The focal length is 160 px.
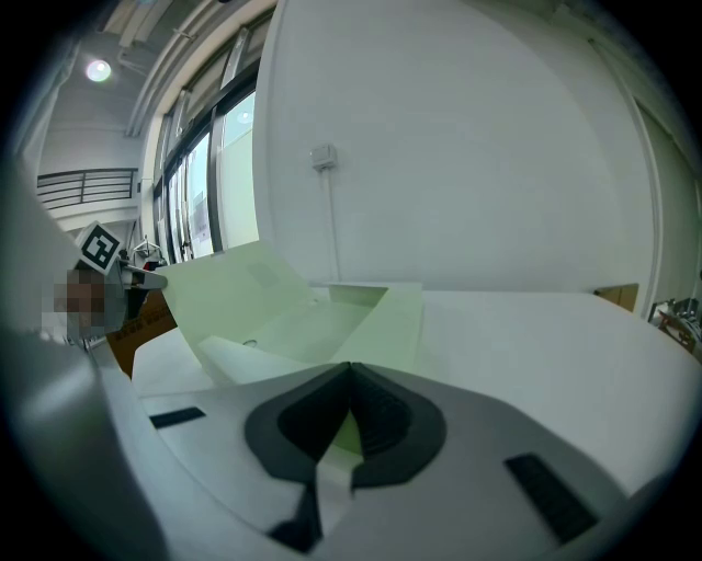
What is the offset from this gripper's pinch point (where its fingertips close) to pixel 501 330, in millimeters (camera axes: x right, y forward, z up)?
(270, 122, -35)

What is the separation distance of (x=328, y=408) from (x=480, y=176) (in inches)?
25.66

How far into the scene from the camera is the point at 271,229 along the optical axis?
0.67 metres

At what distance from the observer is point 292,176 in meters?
0.59

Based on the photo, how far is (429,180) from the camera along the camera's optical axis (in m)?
0.45

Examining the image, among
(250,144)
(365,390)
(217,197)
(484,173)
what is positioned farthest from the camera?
(217,197)

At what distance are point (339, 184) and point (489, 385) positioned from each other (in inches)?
25.92

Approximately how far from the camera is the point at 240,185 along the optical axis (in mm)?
1095

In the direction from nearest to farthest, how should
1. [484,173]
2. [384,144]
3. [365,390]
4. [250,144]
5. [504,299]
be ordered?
[365,390], [504,299], [484,173], [384,144], [250,144]

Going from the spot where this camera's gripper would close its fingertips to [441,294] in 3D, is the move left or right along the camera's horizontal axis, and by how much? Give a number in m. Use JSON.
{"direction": "right", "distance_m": 0.255}

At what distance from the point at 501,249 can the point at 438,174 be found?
1.034ft

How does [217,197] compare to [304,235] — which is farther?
[217,197]

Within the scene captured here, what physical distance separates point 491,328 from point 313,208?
65.9 cm

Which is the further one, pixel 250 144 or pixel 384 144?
pixel 250 144

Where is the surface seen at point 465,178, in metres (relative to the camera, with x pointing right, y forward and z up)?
(0.349, 0.408, 0.322)

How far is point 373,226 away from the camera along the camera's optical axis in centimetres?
54.8

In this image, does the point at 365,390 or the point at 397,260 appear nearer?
the point at 365,390

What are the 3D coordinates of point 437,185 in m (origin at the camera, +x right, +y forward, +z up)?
(0.262, 0.445, 0.300)

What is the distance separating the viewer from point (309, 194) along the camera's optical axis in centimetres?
59.2

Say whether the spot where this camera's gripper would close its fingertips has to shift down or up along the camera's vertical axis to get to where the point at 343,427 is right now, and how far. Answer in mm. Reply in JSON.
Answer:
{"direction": "down", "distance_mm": 44}

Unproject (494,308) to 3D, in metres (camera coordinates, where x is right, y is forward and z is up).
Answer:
(0.316, 0.303, -0.062)

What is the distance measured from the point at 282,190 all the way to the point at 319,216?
225mm

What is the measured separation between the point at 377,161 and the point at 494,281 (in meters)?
0.56

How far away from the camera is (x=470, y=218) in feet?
1.43

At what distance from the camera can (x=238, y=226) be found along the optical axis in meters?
1.21

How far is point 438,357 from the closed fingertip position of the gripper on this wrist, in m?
0.18

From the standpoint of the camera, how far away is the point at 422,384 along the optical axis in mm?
75
